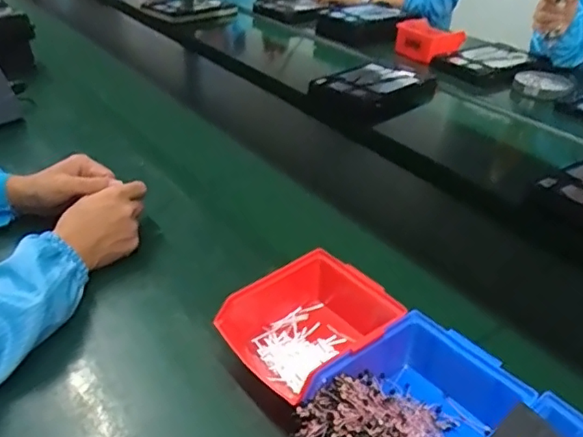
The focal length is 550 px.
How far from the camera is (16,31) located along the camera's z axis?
107.2 cm

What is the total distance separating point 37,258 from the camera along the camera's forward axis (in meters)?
0.522

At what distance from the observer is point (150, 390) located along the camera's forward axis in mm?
488

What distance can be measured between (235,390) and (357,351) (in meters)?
0.127

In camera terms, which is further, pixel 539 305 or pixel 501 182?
pixel 501 182

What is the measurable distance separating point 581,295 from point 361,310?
0.702 meters

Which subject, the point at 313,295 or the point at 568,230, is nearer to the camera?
the point at 313,295

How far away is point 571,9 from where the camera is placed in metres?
1.158

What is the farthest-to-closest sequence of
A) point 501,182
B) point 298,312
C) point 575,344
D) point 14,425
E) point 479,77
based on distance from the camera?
1. point 501,182
2. point 479,77
3. point 575,344
4. point 298,312
5. point 14,425

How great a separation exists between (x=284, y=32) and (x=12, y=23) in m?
0.827

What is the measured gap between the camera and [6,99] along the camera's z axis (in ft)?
2.996

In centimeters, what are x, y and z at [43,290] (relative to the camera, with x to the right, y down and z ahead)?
(-23.2, 6.8, 50.3)

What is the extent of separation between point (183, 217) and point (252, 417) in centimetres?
34.0

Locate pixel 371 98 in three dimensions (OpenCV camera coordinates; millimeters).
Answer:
(160, -241, 1113)

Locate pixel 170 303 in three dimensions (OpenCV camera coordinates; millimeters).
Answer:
(-133, 93, 590)

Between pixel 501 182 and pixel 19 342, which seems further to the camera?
pixel 501 182

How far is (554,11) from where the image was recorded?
3.767 feet

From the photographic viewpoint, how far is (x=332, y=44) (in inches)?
57.92

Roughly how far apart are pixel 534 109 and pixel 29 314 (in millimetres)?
1049

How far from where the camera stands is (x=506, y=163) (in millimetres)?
1352

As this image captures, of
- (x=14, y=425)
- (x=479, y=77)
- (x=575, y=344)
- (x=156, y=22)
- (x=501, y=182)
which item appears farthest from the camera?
(x=156, y=22)

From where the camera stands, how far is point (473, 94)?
3.984ft

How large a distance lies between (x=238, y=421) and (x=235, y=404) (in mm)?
20
